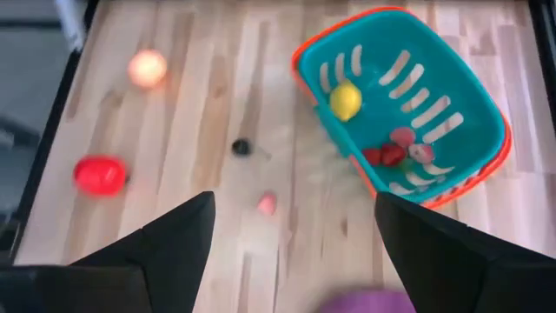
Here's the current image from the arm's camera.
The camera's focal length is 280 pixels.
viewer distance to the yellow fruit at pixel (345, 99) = 0.374 metres
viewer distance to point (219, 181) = 0.396 metres
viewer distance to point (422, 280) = 0.080 metres
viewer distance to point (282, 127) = 0.412 metres
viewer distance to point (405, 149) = 0.385 metres
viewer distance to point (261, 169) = 0.396 metres
